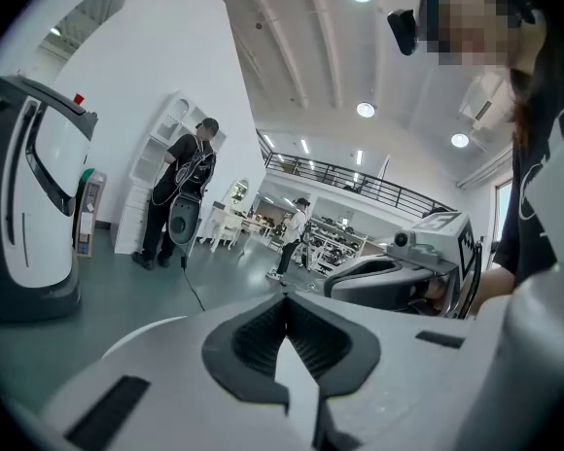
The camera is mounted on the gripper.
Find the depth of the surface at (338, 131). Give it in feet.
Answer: 17.7 feet
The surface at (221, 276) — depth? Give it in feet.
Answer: 6.5 feet
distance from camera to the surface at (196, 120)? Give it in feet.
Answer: 5.2 feet
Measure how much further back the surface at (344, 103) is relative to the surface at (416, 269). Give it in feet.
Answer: 15.4 feet
